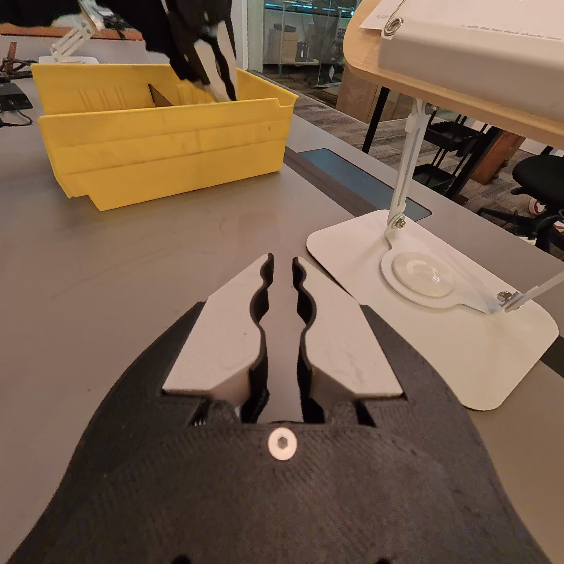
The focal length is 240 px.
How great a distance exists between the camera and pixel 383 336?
0.081 m

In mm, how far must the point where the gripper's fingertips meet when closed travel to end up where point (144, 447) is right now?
117

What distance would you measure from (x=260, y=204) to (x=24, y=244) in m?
0.259

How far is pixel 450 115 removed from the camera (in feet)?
11.297

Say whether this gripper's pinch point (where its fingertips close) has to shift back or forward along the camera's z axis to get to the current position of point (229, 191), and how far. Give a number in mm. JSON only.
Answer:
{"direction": "forward", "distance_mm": 190}

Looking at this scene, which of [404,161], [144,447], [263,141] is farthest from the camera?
[263,141]

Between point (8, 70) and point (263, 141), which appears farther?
point (8, 70)

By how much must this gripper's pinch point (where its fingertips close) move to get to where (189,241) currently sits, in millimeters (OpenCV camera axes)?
(-106, -32, 115)

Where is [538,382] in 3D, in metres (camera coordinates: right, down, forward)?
(0.210, 0.082, 0.194)

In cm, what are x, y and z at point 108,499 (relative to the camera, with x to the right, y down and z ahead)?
(-3.1, 3.9, 4.2)

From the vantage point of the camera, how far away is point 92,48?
100.4cm

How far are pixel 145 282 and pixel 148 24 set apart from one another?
1.031ft

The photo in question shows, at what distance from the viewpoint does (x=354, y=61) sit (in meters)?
0.191

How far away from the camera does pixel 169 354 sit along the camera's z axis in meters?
0.074

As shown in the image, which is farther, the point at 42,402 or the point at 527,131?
the point at 42,402

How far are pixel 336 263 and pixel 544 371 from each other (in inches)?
7.78

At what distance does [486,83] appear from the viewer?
0.126 meters

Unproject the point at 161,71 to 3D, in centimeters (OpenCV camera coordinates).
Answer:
(-19.0, -33.2, 37.3)

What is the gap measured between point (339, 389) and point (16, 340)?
0.809 feet

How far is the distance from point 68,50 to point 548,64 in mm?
1210

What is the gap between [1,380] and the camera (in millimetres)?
162

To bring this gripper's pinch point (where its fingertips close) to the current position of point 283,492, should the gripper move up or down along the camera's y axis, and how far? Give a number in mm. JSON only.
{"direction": "down", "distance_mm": 53}

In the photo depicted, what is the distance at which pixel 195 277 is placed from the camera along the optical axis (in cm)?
23.5

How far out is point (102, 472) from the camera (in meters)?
0.048

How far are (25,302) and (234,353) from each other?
24.0cm

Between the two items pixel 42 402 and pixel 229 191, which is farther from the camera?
pixel 229 191

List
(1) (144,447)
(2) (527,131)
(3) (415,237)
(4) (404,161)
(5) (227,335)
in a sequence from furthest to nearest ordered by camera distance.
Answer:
(3) (415,237), (4) (404,161), (2) (527,131), (5) (227,335), (1) (144,447)
